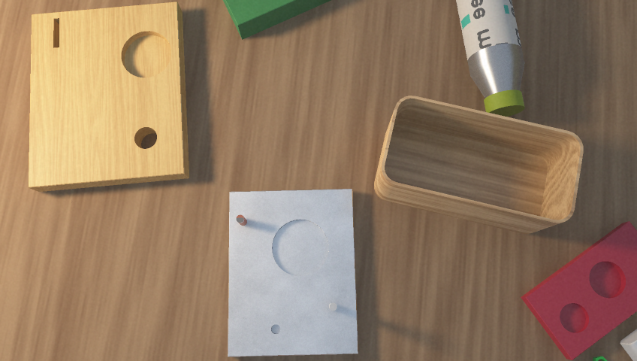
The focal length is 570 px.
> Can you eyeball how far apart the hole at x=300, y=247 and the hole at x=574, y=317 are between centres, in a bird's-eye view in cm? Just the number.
22
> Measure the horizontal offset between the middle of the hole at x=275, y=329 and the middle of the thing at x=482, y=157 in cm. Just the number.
20
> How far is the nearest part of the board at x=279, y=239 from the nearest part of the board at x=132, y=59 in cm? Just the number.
4
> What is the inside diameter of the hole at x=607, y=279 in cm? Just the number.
3
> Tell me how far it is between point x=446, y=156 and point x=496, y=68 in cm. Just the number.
8
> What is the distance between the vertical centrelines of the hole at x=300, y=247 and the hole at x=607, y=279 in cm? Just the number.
24
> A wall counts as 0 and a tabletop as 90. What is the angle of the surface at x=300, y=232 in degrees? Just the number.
90
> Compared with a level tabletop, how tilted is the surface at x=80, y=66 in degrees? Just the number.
0
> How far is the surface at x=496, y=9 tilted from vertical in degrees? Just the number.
88
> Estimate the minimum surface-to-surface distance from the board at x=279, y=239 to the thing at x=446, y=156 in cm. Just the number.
2
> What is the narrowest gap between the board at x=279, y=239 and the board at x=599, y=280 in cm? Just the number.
13
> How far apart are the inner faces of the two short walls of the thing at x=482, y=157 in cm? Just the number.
14
